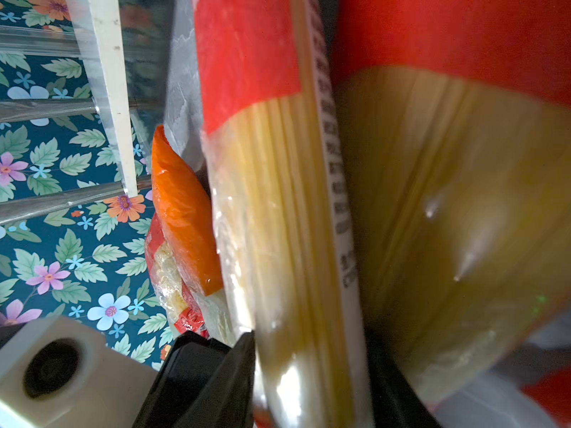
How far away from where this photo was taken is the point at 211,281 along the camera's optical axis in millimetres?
240

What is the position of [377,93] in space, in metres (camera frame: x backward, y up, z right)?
(-0.067, 0.033, 0.027)

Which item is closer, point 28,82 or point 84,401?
point 84,401

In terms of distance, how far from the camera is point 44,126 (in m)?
0.630

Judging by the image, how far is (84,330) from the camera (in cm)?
13.4

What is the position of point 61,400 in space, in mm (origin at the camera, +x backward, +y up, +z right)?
(-122, -79, -101)

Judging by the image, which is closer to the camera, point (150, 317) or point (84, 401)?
point (84, 401)

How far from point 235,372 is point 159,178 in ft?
0.695

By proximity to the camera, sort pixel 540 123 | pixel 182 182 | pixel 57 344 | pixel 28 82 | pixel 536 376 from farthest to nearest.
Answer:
pixel 28 82
pixel 182 182
pixel 57 344
pixel 536 376
pixel 540 123

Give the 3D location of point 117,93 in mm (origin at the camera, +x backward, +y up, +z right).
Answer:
(-230, 103, -151)

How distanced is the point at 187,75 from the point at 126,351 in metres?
0.745

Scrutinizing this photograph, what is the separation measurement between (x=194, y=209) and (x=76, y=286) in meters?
0.622

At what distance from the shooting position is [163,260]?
0.433 m

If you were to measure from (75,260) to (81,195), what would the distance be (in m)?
0.301

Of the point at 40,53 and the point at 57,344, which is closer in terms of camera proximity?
the point at 57,344

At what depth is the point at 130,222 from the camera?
2.355ft

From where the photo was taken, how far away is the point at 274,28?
0.062 m

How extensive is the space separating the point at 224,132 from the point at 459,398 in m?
0.131

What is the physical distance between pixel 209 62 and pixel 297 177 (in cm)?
4.8

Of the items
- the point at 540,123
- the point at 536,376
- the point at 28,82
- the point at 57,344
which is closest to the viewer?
the point at 540,123

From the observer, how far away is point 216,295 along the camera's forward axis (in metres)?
0.243

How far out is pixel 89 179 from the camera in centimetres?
67.4

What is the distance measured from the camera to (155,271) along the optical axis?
1.551ft
